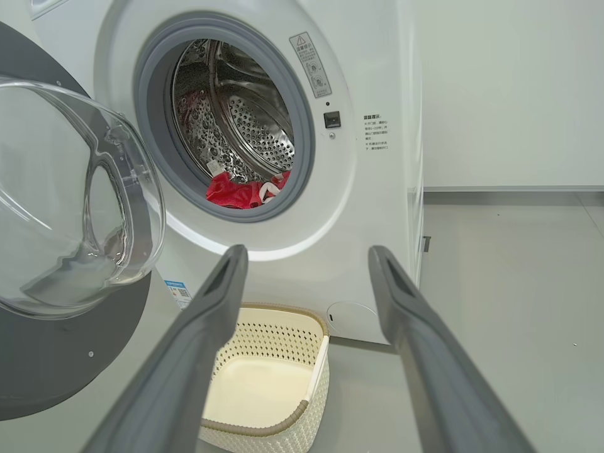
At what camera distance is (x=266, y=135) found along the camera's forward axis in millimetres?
790

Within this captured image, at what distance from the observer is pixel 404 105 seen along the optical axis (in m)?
0.379

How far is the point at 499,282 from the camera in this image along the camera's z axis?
72.4cm

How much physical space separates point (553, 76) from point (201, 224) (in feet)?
2.921

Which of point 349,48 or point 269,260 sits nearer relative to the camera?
point 349,48

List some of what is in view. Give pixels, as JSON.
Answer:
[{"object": "machine", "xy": [296, 157]}]

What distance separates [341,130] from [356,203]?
102 mm

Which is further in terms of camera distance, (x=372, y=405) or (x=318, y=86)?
(x=372, y=405)

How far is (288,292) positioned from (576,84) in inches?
33.04

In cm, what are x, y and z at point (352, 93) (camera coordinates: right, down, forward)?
(6.0, -16.0, 38.6)

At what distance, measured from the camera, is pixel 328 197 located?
19.12 inches

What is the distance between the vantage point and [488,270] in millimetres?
766

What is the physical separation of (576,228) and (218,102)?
3.282ft

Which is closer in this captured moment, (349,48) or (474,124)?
(349,48)

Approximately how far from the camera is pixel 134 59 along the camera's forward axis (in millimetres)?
482

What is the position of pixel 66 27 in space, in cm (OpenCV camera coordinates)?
(-36.1, -30.4, 47.6)

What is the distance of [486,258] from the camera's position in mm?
806

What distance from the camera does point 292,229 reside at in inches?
21.27
